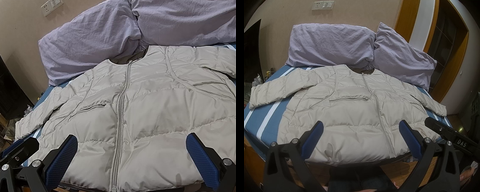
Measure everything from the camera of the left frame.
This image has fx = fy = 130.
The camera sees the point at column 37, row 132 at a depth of 43.9cm.
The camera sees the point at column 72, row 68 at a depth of 65.0cm.
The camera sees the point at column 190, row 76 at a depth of 27.9cm.
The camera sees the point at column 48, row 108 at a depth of 45.3cm.
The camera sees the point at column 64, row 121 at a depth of 34.9cm.
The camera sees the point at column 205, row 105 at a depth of 19.9cm.
